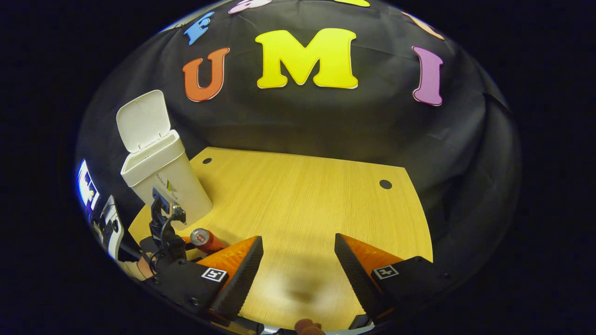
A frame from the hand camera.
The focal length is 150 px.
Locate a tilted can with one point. [203, 239]
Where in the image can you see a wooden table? [302, 200]
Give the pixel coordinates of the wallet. I'd need a view that shows the wallet, and this one doesn't.
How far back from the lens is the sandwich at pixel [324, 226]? I don't see a sandwich.
